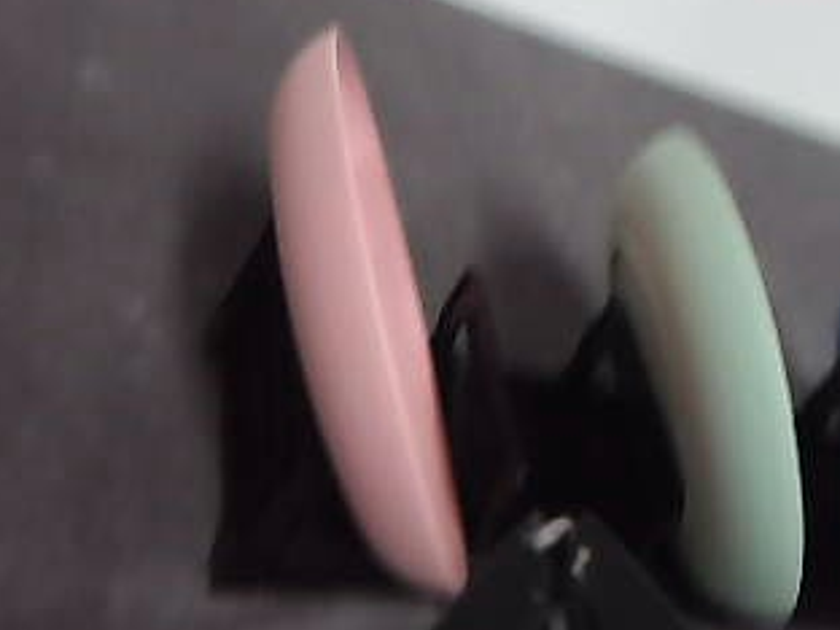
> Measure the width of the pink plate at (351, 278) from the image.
I'd say 3.9 centimeters.
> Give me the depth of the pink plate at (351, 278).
Estimated at 33.4 centimeters.
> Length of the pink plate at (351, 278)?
I'd say 16.7 centimeters.
